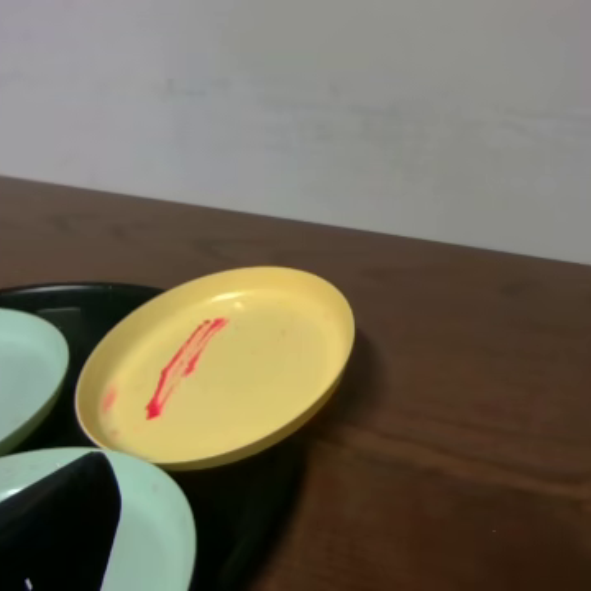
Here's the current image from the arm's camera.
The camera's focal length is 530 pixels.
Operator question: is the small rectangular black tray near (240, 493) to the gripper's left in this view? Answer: yes
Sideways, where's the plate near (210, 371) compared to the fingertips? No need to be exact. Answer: 11 cm left
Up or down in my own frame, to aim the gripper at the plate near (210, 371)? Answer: down
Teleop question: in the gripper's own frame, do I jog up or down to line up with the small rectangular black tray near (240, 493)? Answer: down
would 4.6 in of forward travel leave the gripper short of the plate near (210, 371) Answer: yes
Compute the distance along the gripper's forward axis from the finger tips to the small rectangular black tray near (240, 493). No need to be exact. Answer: approximately 15 cm
